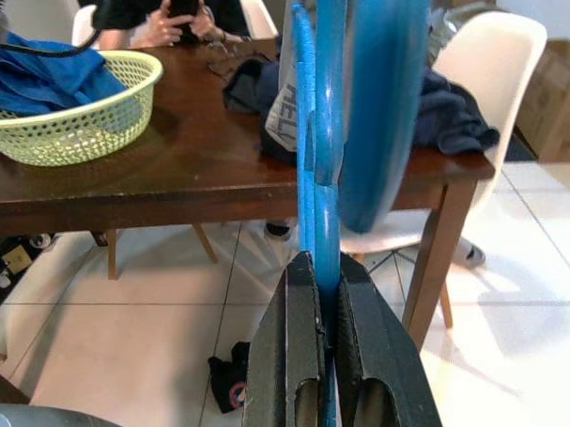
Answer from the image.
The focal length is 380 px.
Distance from camera to the seated person at pixel (x=161, y=30) minus distance to pixel (x=304, y=359): what is it? Give it in cm. Reply in plain English.
The seated person at pixel (x=161, y=30) is 89.2 centimeters farther back.

Pick the nearer of pixel (x=253, y=107) and pixel (x=457, y=315). Reply in plain English.
Pretty sure it's pixel (x=253, y=107).

I'd like to know how much farther pixel (x=271, y=251) is than pixel (x=458, y=392) from where the camera is. Give it in cm. Reply in plain English.
Looks like 36.3 centimeters.

Given pixel (x=390, y=375) and the green basket at pixel (x=73, y=112), return the one closer to the camera. Reply in plain English.
I'd say pixel (x=390, y=375).

the depth at pixel (x=41, y=76)? Give it in cm. Reply in plain English.
Depth: 59.1 centimeters.

What's the as-the-crow-flies distance from the seated person at pixel (x=161, y=30) to the green basket at pixel (x=73, y=112)? Give it in cm. Reply in plain English.
Straight line: 59.7 centimeters.

